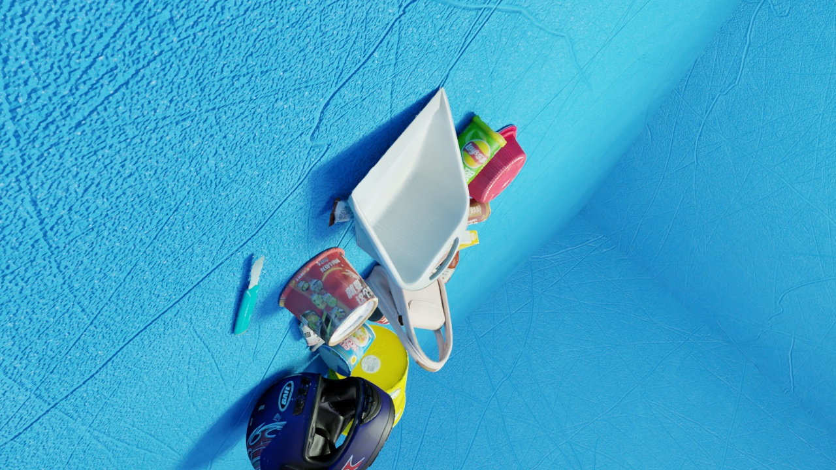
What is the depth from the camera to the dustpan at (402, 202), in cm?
88.7
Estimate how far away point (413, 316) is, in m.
1.196
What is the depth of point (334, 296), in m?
0.923
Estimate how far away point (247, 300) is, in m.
0.840
